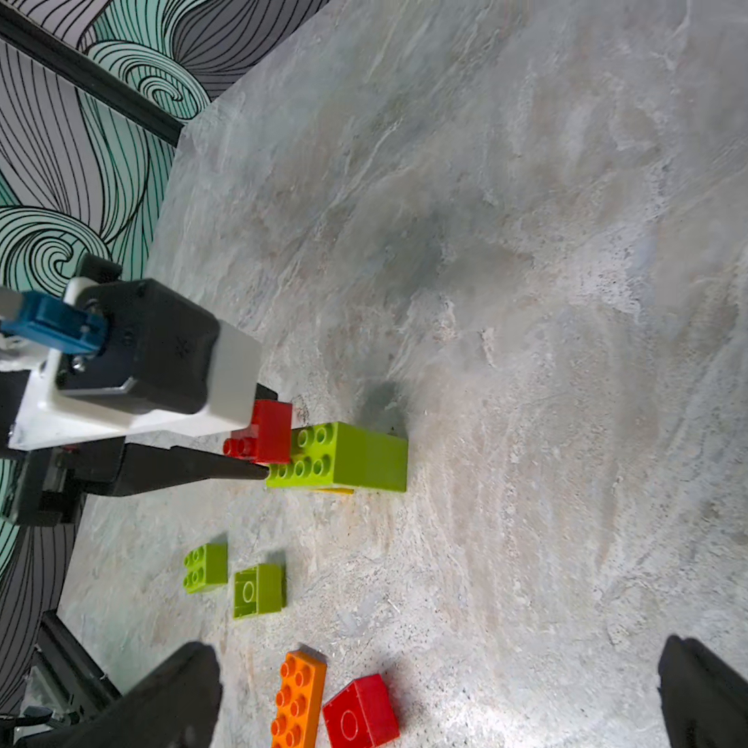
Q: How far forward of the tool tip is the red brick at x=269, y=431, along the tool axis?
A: approximately 6.2 in
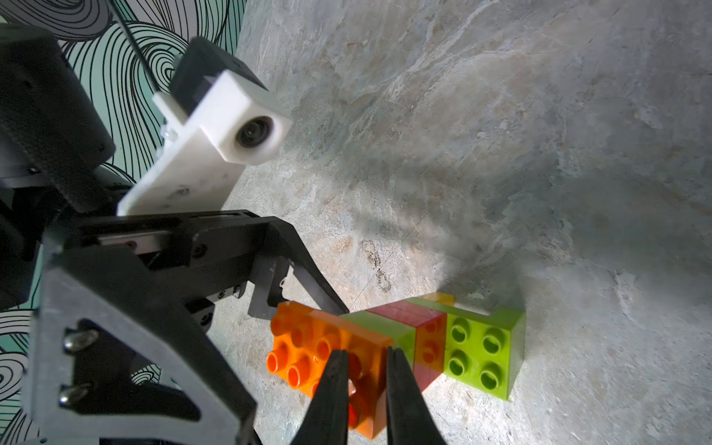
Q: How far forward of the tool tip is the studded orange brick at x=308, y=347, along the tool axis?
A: approximately 0.5 in
